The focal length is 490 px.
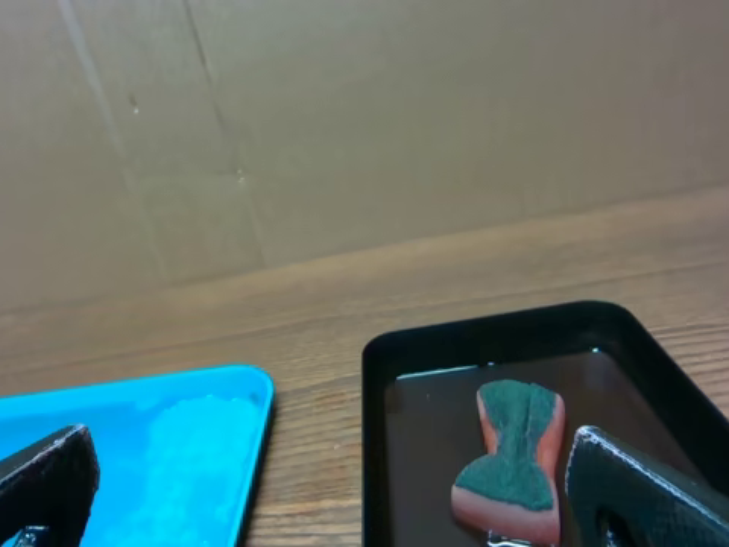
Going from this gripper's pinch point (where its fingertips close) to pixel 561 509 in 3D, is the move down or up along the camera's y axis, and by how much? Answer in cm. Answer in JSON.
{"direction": "down", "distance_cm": 9.1}

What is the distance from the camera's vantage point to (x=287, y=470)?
0.33 meters

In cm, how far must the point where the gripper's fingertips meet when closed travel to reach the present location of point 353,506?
22.8

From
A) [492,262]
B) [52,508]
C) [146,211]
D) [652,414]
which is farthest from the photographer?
[146,211]

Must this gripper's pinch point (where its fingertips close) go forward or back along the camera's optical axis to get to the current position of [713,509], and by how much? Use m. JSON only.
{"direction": "back", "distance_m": 0.029}

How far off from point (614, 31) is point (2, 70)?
0.69 metres

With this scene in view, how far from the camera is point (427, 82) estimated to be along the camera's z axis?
55.2 centimetres

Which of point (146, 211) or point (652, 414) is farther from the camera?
point (146, 211)

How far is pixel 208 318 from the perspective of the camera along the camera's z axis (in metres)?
0.55

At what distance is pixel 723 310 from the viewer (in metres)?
0.40

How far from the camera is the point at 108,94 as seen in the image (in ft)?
1.84

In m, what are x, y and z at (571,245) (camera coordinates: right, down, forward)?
(0.219, -0.030, 0.537)

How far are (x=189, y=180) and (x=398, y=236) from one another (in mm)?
273

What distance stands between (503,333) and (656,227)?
27.9 cm

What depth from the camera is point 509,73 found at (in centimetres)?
54.8

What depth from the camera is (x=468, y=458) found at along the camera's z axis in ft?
1.01

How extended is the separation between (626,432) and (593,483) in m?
0.25

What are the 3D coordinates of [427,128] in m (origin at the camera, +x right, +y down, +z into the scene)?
(0.072, -0.167, 0.573)

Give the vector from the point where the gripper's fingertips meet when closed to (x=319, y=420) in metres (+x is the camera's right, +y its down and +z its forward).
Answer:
(-0.027, 0.075, 0.273)

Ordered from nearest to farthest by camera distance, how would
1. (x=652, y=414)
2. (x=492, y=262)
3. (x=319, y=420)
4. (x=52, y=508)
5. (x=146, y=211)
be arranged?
(x=52, y=508), (x=652, y=414), (x=319, y=420), (x=492, y=262), (x=146, y=211)

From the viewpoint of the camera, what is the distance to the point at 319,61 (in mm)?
544

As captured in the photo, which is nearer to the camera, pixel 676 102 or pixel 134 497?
pixel 134 497

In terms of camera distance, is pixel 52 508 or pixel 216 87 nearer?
pixel 52 508

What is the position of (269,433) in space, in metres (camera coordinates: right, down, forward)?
(-0.071, 0.120, 0.365)

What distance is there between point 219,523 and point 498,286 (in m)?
0.33

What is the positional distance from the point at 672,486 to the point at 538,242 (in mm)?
515

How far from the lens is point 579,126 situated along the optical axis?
571 mm
